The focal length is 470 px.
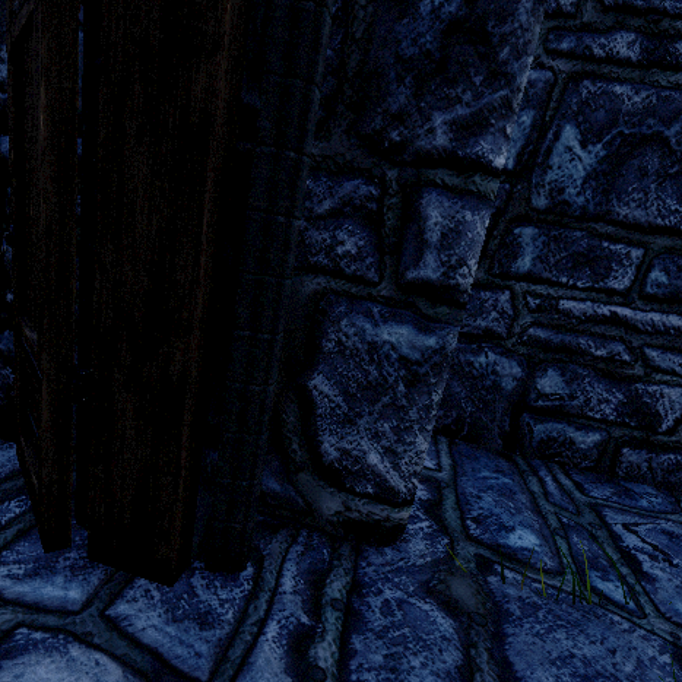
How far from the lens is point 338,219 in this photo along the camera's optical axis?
72.4 inches

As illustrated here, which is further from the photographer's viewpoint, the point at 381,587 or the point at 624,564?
the point at 624,564

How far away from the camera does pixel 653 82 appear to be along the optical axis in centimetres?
304

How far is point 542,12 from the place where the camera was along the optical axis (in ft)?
5.64

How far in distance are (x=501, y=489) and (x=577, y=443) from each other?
0.90 meters

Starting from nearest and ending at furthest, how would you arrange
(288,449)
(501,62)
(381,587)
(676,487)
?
1. (501,62)
2. (381,587)
3. (288,449)
4. (676,487)

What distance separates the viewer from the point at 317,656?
1438mm

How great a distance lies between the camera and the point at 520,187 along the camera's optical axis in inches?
127

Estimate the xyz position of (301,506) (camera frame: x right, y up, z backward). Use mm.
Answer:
(-186, -763, -2076)

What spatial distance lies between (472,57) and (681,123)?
81.7 inches

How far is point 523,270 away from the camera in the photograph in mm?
3309

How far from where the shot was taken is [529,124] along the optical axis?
3164 millimetres

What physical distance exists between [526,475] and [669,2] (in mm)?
2837

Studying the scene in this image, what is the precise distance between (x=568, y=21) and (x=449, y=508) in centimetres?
290

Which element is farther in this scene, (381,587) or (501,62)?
(381,587)

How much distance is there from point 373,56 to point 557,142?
1.89 metres

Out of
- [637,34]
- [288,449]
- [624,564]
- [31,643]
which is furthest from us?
[637,34]

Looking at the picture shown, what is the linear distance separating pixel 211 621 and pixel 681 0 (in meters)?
3.92

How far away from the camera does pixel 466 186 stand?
177 centimetres

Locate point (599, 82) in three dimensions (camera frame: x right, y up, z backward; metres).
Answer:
(1.50, 1.50, -3.08)

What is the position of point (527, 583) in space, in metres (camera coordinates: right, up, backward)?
(0.81, -1.07, -2.05)

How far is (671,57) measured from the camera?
3009 mm
